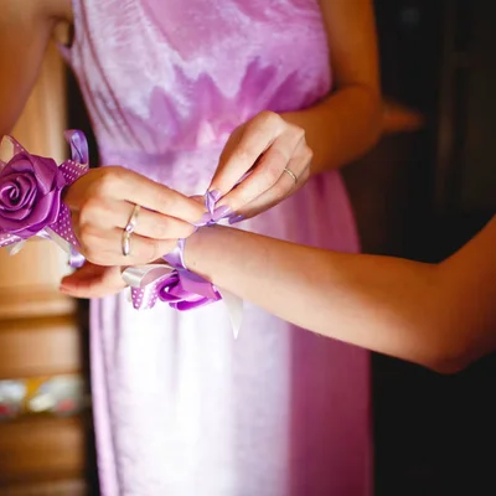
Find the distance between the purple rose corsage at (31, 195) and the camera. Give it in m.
0.808 m.
